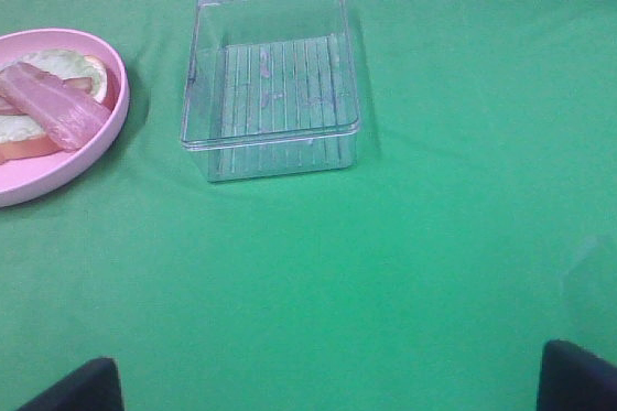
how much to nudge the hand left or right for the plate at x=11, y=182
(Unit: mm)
242 to the left

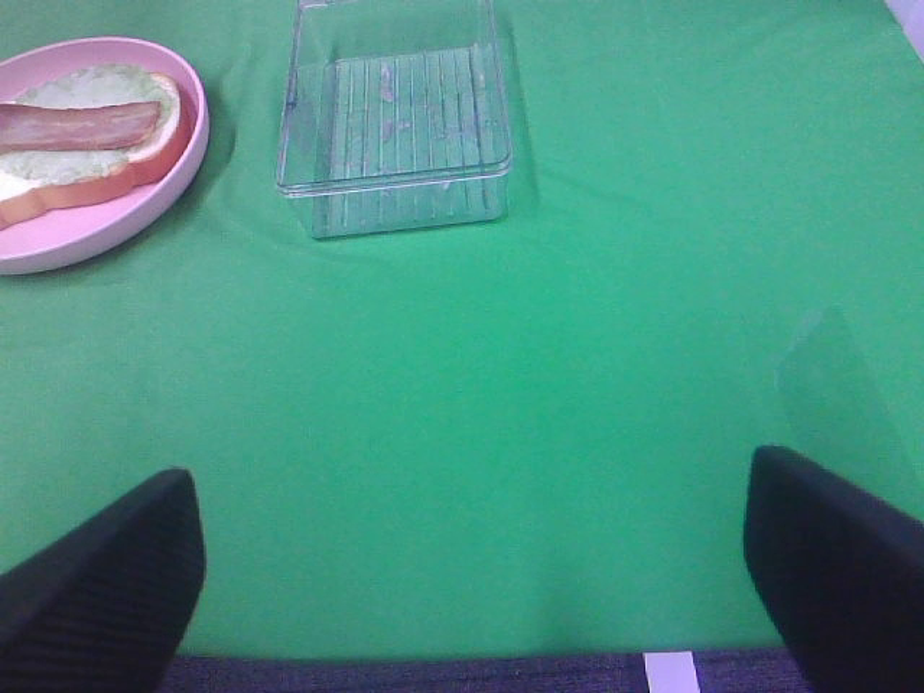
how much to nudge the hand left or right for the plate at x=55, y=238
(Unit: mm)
242 to the left

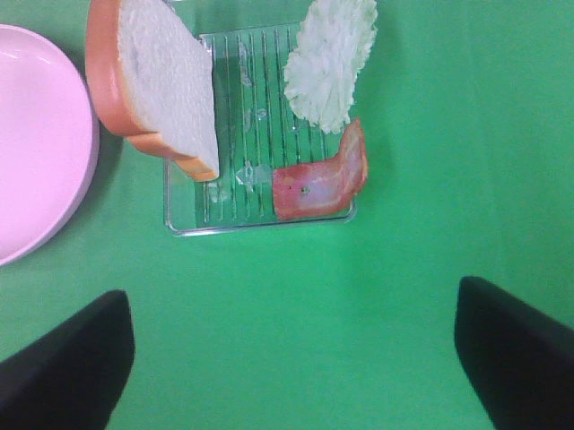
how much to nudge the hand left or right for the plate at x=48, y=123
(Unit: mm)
187 to the left

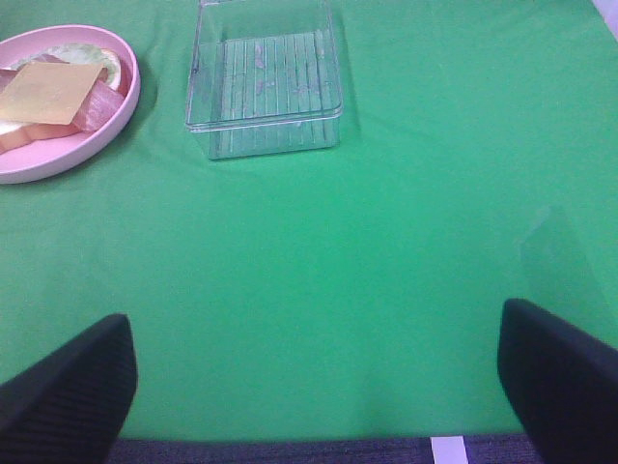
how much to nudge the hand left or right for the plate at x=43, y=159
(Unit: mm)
236 to the left

